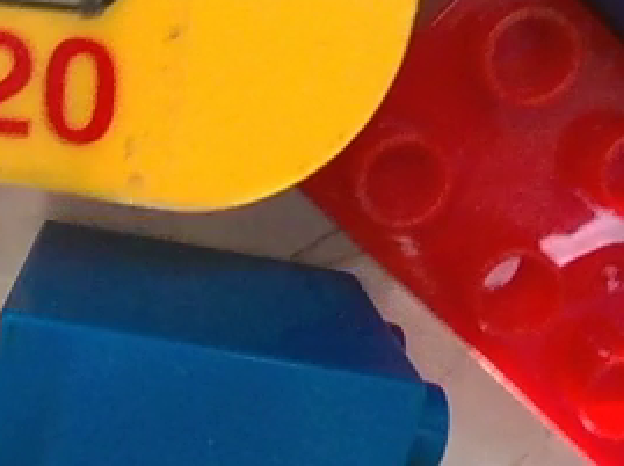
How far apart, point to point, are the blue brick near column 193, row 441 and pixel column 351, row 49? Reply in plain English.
Looks like 3.7 centimetres.

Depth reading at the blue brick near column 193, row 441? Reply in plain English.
8.2 centimetres or so.

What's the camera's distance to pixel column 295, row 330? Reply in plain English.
Looks like 9.0 centimetres.

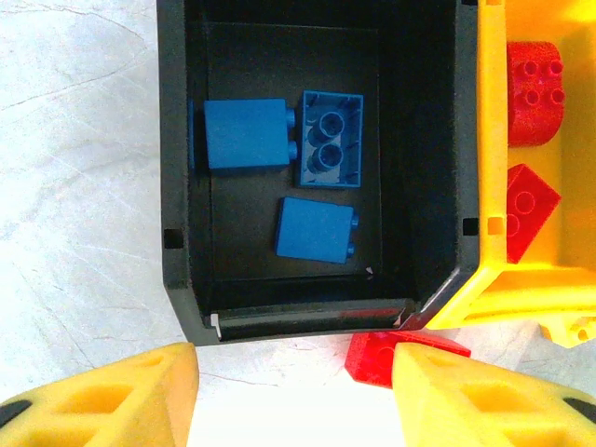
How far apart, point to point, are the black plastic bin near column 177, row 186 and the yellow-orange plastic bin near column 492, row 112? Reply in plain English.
Looks like 12.2 centimetres.

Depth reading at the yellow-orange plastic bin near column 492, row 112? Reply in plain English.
14.1 centimetres or so.

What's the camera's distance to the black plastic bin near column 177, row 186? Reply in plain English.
Looks like 12.6 centimetres.

